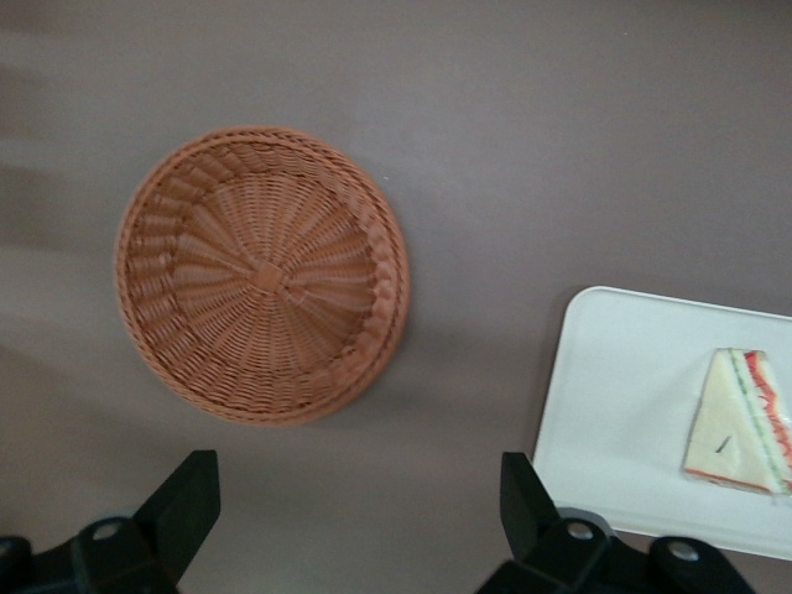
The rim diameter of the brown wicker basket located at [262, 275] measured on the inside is 274 millimeters.
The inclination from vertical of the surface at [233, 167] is 33 deg.
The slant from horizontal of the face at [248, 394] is 55 deg.
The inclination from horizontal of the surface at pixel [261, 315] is 1 deg.
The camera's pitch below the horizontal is 82 deg.
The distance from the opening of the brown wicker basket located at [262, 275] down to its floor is 47 millimeters.
